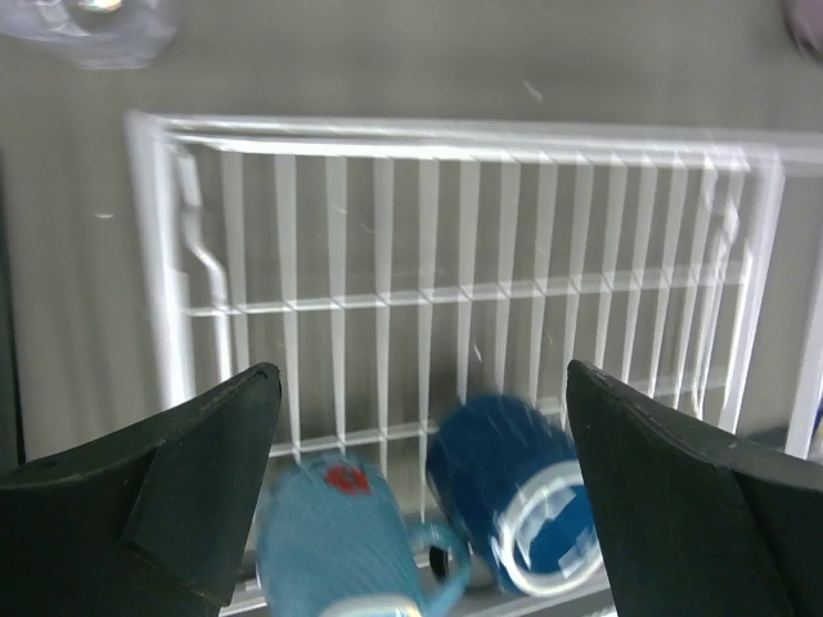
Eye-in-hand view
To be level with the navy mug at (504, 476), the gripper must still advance 18 mm.
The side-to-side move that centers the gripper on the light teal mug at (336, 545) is 38 mm left.
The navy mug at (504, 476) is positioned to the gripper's right.
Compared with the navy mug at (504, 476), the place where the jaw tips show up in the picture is higher.
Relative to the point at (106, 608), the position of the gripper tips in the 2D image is higher.
